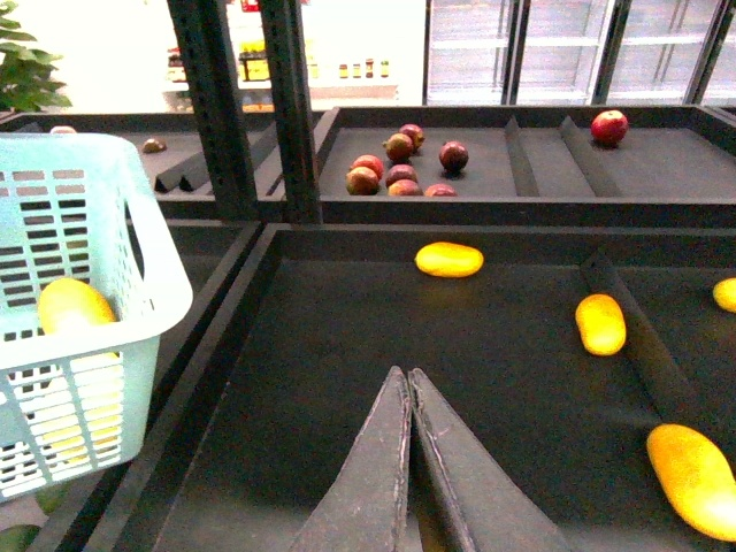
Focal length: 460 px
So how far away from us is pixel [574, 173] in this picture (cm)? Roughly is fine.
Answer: 118 centimetres
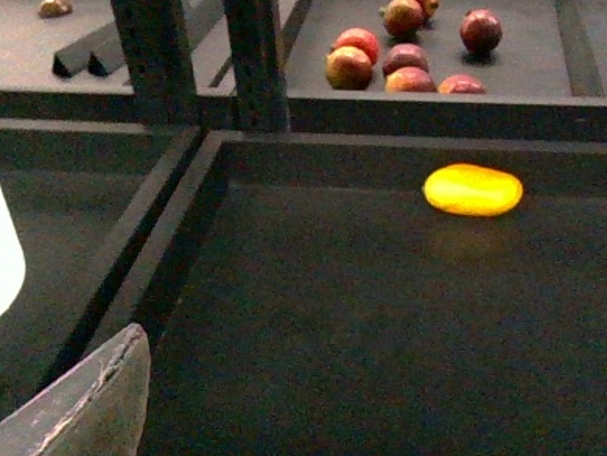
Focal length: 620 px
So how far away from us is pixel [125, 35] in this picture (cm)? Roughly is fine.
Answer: 82 centimetres
